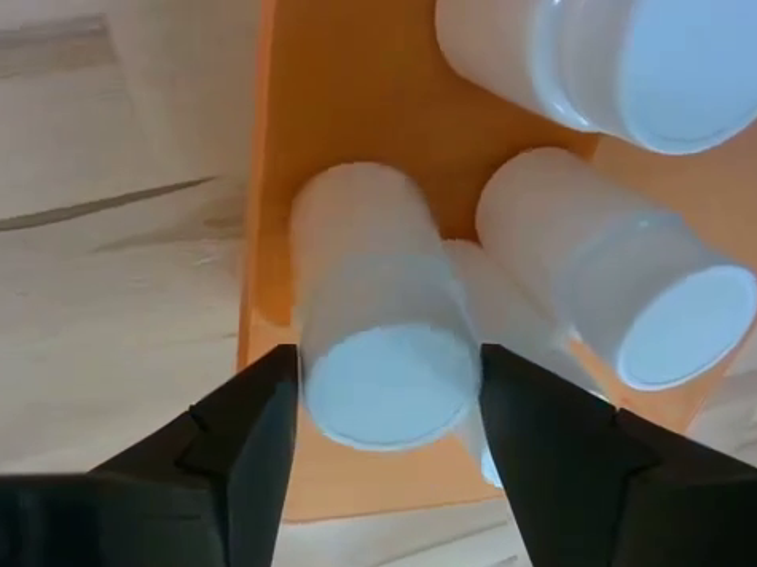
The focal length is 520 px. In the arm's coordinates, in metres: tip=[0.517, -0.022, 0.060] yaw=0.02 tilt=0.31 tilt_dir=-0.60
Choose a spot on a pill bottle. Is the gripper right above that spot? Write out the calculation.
Pill bottle: pixel (378, 341)
Spot straight below the gripper: (398, 371)
Offset right in the picture: about -0.008 m
Offset up in the picture: about 0.015 m
Picture right, in the arm's axes = (cos(yaw), sin(yaw)) = (cos(0.02), sin(0.02)) = (1.000, 0.020)
Picture up, in the arm's axes = (-sin(yaw), cos(yaw)) = (-0.020, 1.000)
Move = offset right * picture right + offset up * picture up = -0.008 * (1.000, 0.020) + 0.015 * (-0.020, 1.000) = (-0.008, 0.015) m
Goal = tip + move = (0.517, -0.022) + (-0.008, 0.015) = (0.509, -0.007) m
Length of the move = sqrt((-0.008)^2 + 0.015^2) = 0.017 m
Lined up (within 0.02 m)? 0.017 < 0.02, so yes
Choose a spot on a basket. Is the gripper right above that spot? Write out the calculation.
Basket: pixel (370, 96)
Spot straight below the gripper: (398, 371)
Offset right in the picture: about 0.011 m (measured parallel to the ground, though from here the point appears left of the landing spot)
Offset up in the picture: about 0.044 m
Picture right, in the arm's axes = (cos(yaw), sin(yaw)) = (cos(0.02), sin(0.02)) = (1.000, 0.020)
Picture up, in the arm's axes = (-sin(yaw), cos(yaw)) = (-0.020, 1.000)
Move = offset right * picture right + offset up * picture up = 0.011 * (1.000, 0.020) + 0.044 * (-0.020, 1.000) = (0.010, 0.044) m
Goal = tip + move = (0.517, -0.022) + (0.010, 0.044) = (0.527, 0.022) m
Length of the move = sqrt(0.010^2 + 0.044^2) = 0.045 m
Lined up (within 0.02 m)? 0.045 >= 0.02, so no
